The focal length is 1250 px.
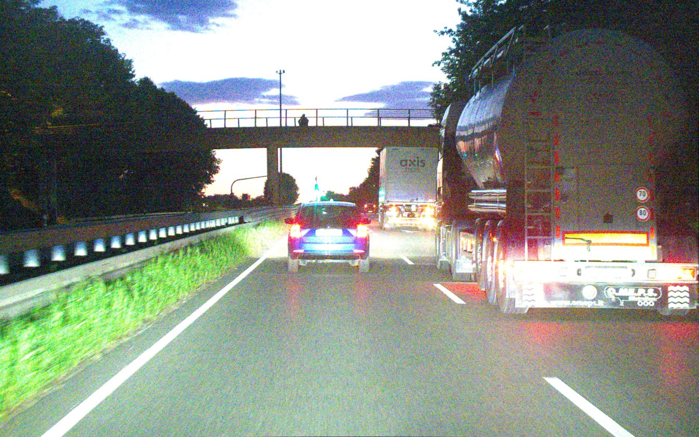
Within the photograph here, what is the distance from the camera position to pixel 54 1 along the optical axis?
228 ft

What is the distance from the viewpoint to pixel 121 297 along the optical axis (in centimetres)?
1339

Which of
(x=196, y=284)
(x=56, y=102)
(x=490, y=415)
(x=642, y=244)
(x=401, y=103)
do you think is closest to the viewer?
(x=490, y=415)

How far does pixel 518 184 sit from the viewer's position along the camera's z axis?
17.8 metres

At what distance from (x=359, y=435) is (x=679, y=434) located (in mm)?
2058

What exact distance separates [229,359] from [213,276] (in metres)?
9.61

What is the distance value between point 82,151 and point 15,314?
69342mm

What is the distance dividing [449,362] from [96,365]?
10.5ft

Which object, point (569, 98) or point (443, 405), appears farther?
point (569, 98)

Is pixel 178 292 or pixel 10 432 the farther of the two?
pixel 178 292

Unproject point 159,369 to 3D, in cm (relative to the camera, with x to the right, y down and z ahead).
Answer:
(-163, 133, 1079)

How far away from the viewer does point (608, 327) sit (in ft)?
48.5

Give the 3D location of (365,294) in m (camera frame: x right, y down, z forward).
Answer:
(0.28, 1.23, 19.33)

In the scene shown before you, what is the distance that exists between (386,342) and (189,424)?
4.82 m

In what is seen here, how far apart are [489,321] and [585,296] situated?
47.4 inches

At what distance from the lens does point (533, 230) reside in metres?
15.5

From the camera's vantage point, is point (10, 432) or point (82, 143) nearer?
point (10, 432)

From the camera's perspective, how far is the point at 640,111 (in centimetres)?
1535

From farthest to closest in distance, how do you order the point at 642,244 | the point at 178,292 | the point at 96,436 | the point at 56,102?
the point at 56,102, the point at 178,292, the point at 642,244, the point at 96,436

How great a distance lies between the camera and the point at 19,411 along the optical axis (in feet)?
28.0

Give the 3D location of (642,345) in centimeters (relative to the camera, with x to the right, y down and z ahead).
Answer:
(305, 135, 1291)

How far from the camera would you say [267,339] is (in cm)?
1309

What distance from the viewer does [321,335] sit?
535 inches
